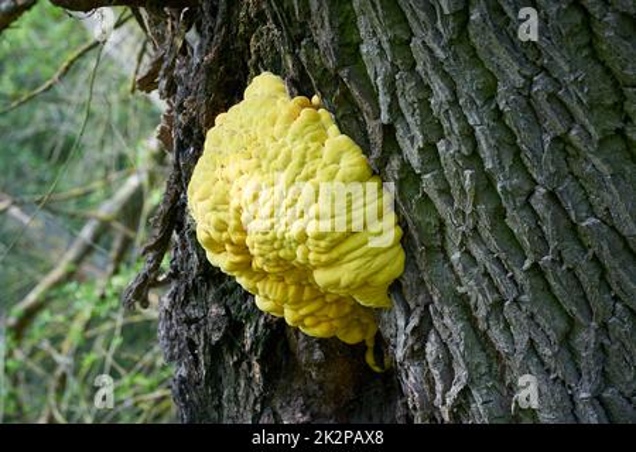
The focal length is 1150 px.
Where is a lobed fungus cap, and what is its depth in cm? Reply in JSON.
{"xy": [296, 213], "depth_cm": 115.8}
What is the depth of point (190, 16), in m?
1.40
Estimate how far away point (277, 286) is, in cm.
125.1
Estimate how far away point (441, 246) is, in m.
1.15
